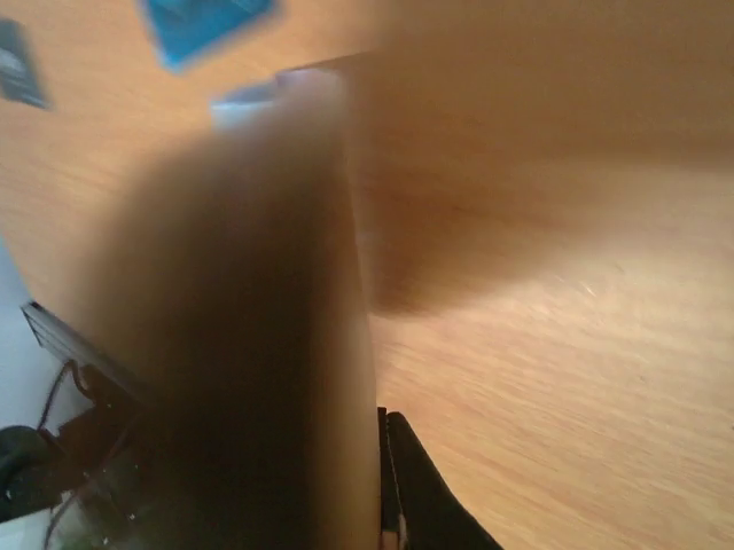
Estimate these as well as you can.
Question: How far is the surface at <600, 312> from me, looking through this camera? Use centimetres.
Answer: 13 centimetres.

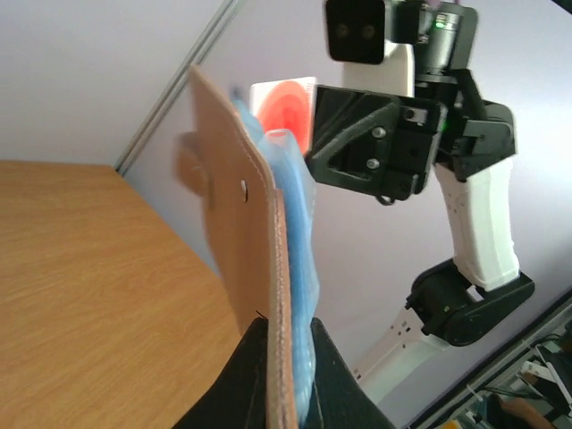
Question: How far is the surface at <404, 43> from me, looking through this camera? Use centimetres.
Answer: 22 centimetres.

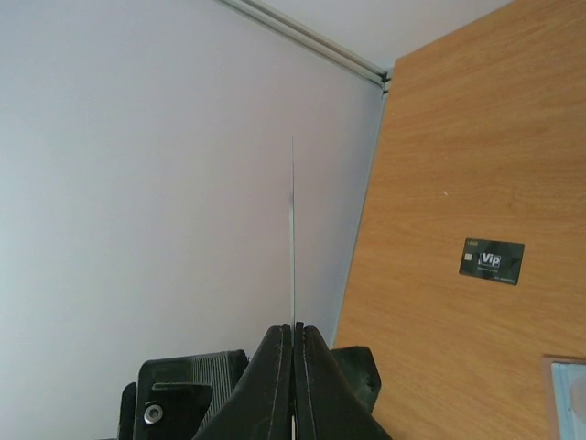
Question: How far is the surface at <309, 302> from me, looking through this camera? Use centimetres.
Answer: 77 centimetres.

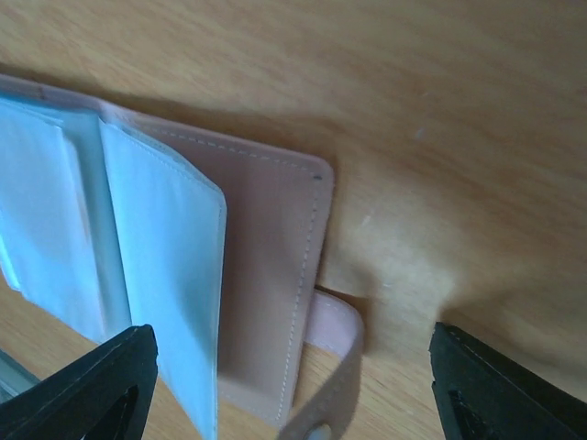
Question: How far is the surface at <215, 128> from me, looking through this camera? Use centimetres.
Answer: 10 centimetres.

